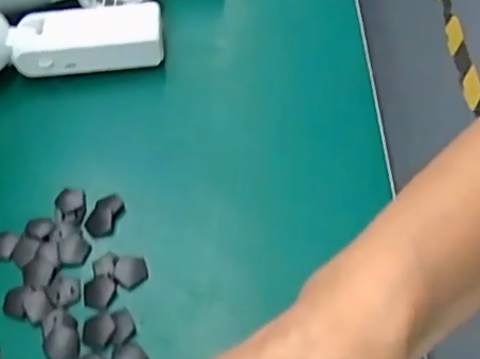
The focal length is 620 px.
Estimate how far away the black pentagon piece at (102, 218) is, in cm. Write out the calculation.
Edge pixels: (116, 194), (93, 238)
True span ≈ 2.9 cm
Apparent span = √((116 - 93)² + (238 - 194)²) = 50 px
Distance from the camera = focal length · true span / apparent span = 620 · 2.9 / 50 = 36.0 cm
